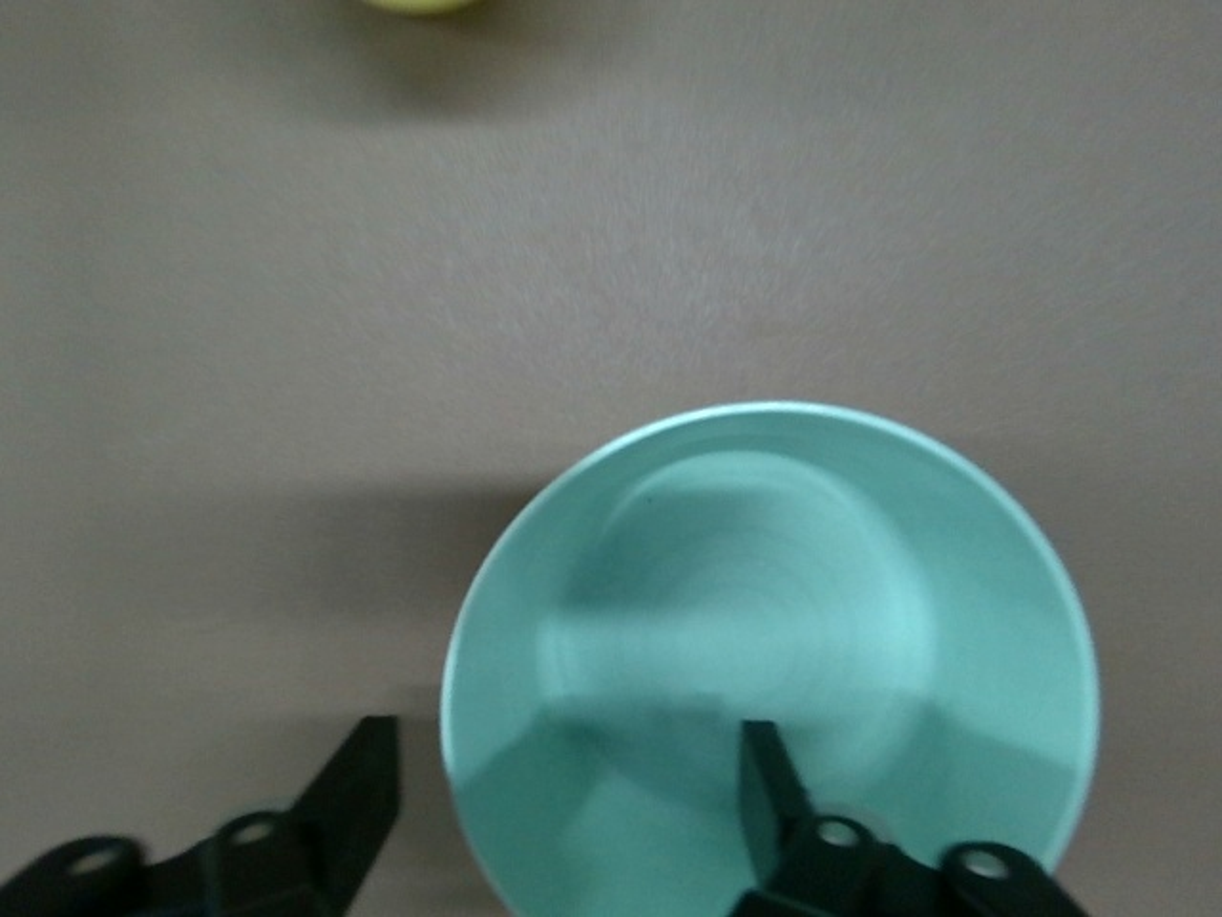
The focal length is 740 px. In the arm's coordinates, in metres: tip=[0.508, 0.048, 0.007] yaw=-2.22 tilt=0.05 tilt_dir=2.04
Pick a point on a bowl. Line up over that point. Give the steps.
Bowl: pixel (774, 631)
Where the gripper would land: (570, 746)
Error right in the image ≈ 0.047 m
Error up in the image ≈ 0.023 m
Image right, in the arm's axes = (cos(yaw), sin(yaw)) = (cos(-2.22), sin(-2.22)) = (-0.605, -0.797)
Image up, in the arm's axes = (-sin(yaw), cos(yaw)) = (0.797, -0.605)
Move = error right * image right + error up * image up = 0.047 * (-0.605, -0.797) + 0.023 * (0.797, -0.605) = (-0.010, -0.051) m
New position = tip + move = (0.508, 0.048) + (-0.010, -0.051) = (0.498, -0.003) m
Length of the move = sqrt((-0.010)^2 + (-0.051)^2) = 0.052 m
Lined up already (within 0.02 m)? 0.052 >= 0.02, so no
